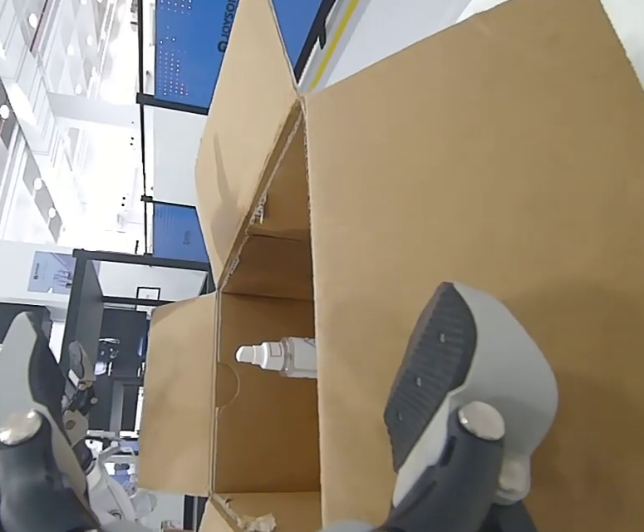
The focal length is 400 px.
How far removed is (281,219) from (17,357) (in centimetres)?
24.9

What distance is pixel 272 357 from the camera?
35.2 cm

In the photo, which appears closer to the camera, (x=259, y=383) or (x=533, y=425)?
(x=533, y=425)

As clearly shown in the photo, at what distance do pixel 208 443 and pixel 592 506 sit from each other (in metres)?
0.379

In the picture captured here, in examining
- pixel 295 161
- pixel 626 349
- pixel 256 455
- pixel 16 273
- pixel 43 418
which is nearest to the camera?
pixel 43 418

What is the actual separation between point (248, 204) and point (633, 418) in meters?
0.256

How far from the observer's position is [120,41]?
542.7 cm

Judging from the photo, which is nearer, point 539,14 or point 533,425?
point 533,425

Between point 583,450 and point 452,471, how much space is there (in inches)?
2.92

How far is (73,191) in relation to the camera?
5.201 metres

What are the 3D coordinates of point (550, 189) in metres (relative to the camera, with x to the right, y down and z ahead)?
(0.071, -0.023, 0.136)

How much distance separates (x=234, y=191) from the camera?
336mm

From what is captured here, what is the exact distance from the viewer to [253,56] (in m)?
0.266

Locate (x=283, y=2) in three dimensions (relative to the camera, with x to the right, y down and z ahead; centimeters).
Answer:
(-21.2, -145.8, 220.3)

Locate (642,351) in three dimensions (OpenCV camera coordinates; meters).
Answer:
(0.089, 0.024, 0.121)

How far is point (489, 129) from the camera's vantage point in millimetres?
149

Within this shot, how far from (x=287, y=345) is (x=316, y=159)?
21.2 cm

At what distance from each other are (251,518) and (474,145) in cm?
30.8

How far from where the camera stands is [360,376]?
0.147 m

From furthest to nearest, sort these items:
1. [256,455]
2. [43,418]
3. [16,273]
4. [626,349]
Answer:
1. [16,273]
2. [256,455]
3. [626,349]
4. [43,418]

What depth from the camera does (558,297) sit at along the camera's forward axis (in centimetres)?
12.9

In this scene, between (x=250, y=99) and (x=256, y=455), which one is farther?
(x=256, y=455)

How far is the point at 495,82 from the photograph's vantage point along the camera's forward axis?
0.151 meters
